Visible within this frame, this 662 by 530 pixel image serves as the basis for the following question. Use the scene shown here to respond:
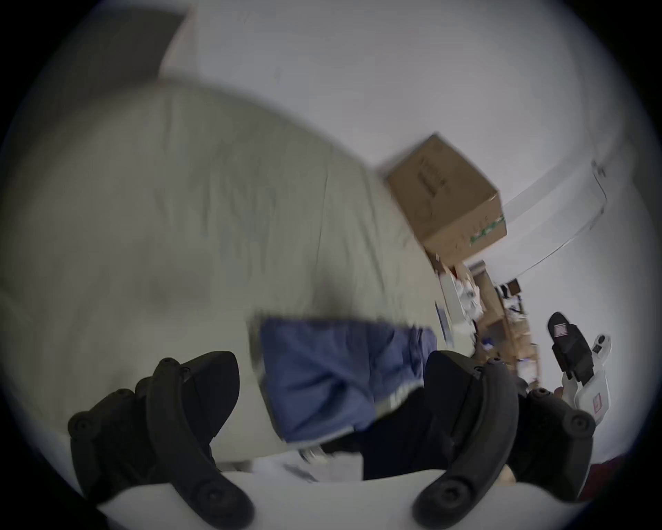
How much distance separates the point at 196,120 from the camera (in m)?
0.36

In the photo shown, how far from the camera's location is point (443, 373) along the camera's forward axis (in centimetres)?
7.0

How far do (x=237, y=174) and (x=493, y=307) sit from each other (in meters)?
2.06

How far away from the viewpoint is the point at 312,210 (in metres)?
0.46

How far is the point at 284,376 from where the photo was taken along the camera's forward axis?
0.652ft

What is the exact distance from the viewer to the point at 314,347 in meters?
0.23

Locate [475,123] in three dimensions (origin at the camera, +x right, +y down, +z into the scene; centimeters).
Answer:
(96.9, -95.7, 84.7)

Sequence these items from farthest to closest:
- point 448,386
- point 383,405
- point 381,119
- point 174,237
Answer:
point 381,119 > point 383,405 > point 174,237 > point 448,386

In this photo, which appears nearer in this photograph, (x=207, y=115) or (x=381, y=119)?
(x=207, y=115)

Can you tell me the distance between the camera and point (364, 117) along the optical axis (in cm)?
85.8

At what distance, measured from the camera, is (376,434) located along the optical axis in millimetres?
242

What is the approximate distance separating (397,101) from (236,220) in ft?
3.54

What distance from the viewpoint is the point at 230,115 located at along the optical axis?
19.34 inches

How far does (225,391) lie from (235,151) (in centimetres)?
50.3

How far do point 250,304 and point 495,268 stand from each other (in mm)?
3367

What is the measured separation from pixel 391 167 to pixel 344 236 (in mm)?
971

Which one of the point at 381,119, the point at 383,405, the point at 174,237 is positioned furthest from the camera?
the point at 381,119

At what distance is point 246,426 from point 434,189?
1.16 metres

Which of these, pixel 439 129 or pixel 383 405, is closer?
pixel 383 405

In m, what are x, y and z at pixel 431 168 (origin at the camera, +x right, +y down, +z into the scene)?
(0.578, -0.562, 0.954)

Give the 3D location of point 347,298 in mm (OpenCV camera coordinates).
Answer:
(31, 62, 370)

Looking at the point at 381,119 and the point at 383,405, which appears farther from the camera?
the point at 381,119

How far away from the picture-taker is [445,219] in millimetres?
841
